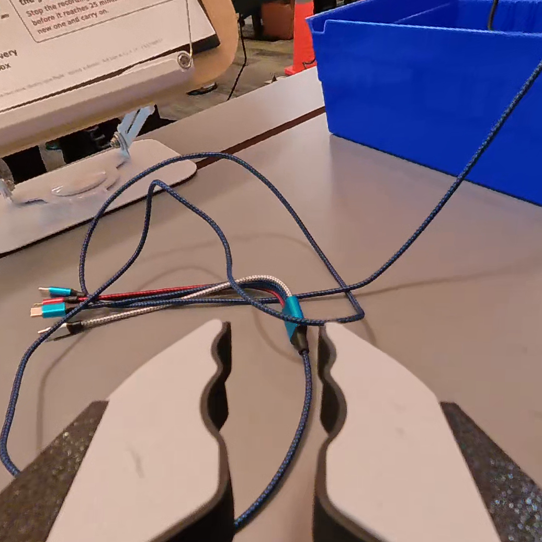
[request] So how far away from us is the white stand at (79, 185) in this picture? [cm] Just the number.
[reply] 47.8
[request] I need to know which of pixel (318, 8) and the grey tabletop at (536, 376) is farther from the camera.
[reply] pixel (318, 8)
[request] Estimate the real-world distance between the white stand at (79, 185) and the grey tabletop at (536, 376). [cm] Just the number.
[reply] 45.4
